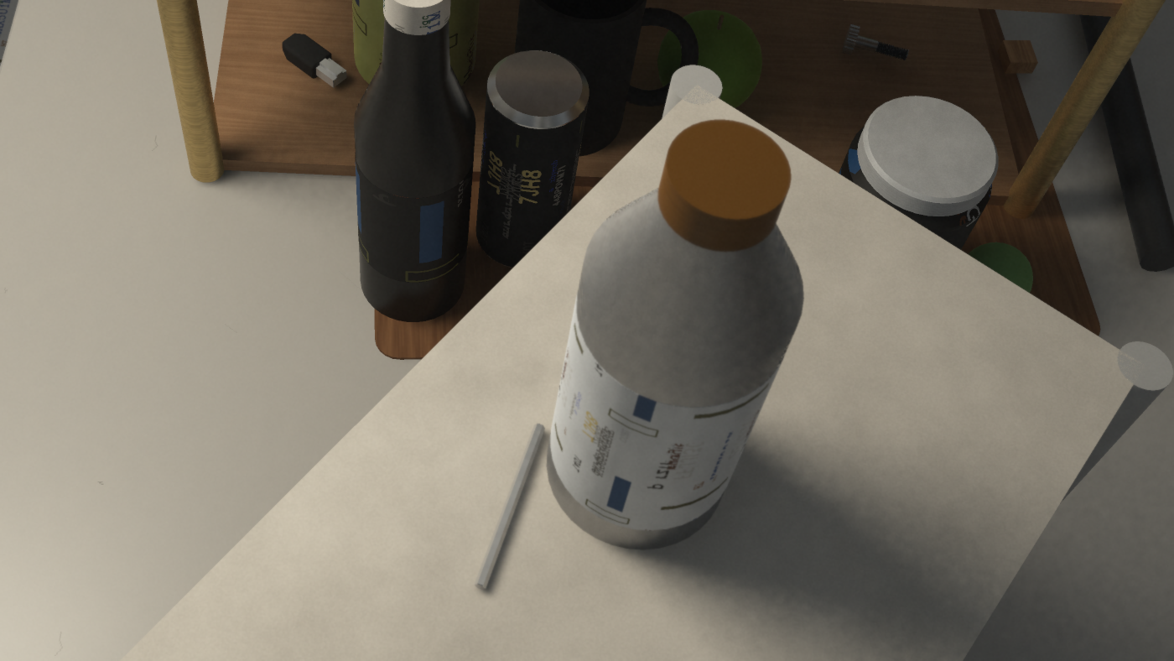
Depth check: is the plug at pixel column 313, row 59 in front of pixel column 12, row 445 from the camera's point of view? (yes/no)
no

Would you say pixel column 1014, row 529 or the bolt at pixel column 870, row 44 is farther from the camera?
the bolt at pixel column 870, row 44

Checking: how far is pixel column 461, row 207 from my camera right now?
~28.9 in

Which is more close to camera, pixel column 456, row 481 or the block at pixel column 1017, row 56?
pixel column 456, row 481

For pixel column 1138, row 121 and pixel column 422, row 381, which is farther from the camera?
pixel column 1138, row 121

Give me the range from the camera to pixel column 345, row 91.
~34.4 in

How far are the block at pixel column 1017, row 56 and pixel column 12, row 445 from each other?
~26.5 in

